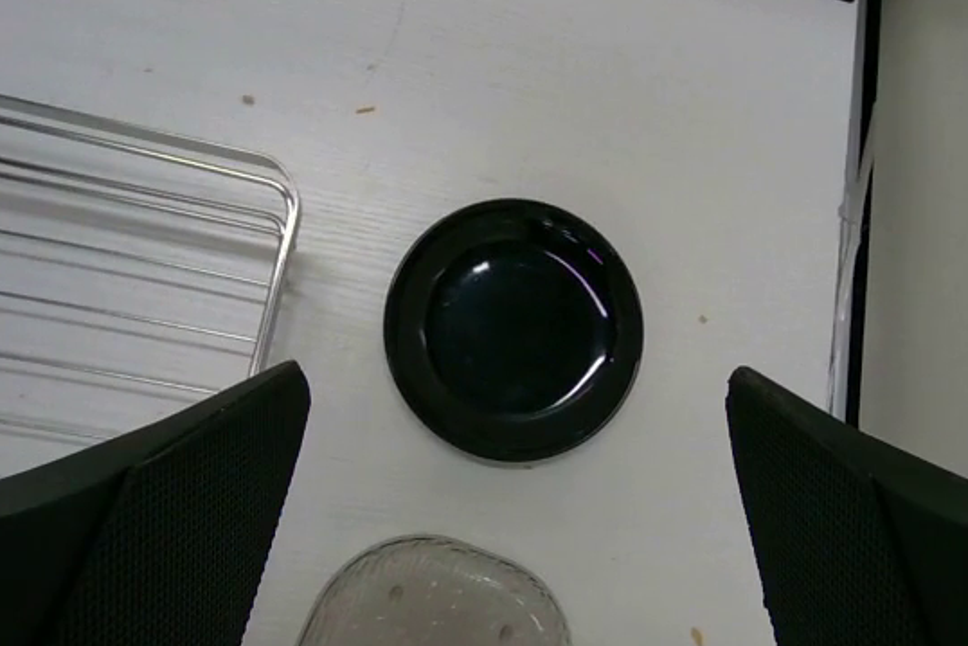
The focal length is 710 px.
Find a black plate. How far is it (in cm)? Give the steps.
Pixel: (511, 308)
Endpoints: (513, 200), (513, 461)
Size in the image = 461 - 200 = 261 px
True size ≈ 14.9 cm
Distance from the camera = focal length * true size / size in the image = 710 * 14.9 / 261 = 40.5 cm
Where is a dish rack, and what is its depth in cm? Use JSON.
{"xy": [132, 247], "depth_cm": 38.1}
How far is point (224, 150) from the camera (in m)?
0.399
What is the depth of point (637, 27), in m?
0.469
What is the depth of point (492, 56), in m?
0.444
